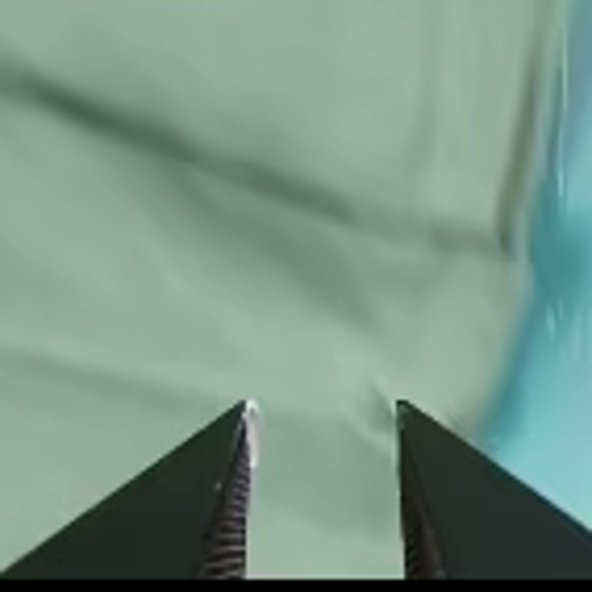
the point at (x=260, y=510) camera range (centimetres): 28.3
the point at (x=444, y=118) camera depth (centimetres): 24.4
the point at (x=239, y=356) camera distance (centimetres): 27.0
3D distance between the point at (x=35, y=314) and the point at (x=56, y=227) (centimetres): 2.8
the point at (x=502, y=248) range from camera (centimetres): 25.1
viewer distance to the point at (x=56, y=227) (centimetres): 26.7
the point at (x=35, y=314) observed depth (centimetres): 27.6
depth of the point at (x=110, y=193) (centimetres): 26.2
